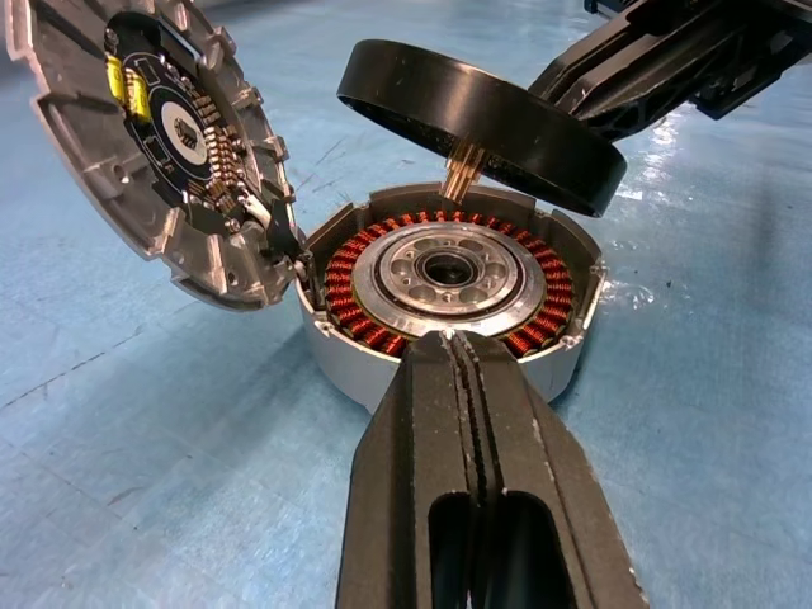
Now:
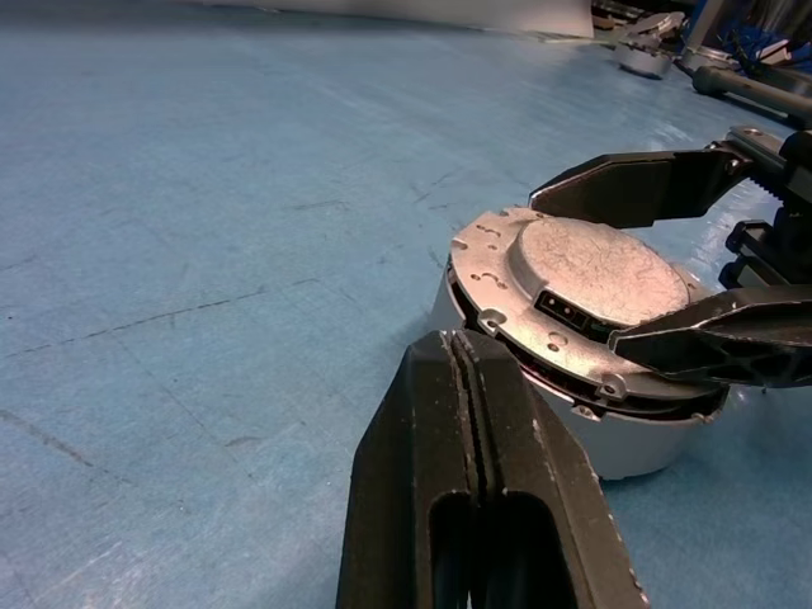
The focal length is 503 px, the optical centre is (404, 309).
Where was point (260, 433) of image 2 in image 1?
[144, 481]
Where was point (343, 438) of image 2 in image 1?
[231, 460]
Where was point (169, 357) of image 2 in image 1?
[44, 430]
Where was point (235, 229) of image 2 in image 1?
[108, 273]
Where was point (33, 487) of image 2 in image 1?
out of view
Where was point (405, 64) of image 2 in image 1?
[282, 41]
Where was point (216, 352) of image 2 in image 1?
[93, 410]
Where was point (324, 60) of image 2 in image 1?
hidden
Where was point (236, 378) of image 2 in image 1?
[116, 431]
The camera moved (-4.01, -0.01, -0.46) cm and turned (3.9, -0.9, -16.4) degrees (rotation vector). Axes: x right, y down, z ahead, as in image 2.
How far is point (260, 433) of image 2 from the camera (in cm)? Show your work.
Match in image 1: (144, 481)
Lens distortion: small
Without the rotation = (144, 481) rotated by (-3.9, 0.9, 16.4) degrees = (105, 437)
Shift in x = 105 - 260 = -155 px
Pixels from centre = 105 - 404 = -299 px
Depth = (focal length * move right - pixels from centre * move ahead) / shift = (503 * (-4.01) - (-299) * (-0.46)) / (-155) = (-2017.03 - 137.54) / (-155) = -2154.57 / (-155) = 13.9 cm
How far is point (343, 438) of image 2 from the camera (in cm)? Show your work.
Match in image 1: (231, 460)
Lens distortion: small
Without the rotation = (231, 460) rotated by (-3.9, 0.9, 16.4) degrees = (196, 441)
Shift in x = 196 - 343 = -147 px
Pixels from centre = 196 - 404 = -208 px
Depth = (focal length * move right - pixels from centre * move ahead) / shift = (503 * (-4.01) - (-208) * (-0.46)) / (-147) = (-2017.03 - 95.68) / (-147) = -2112.71 / (-147) = 14.4 cm
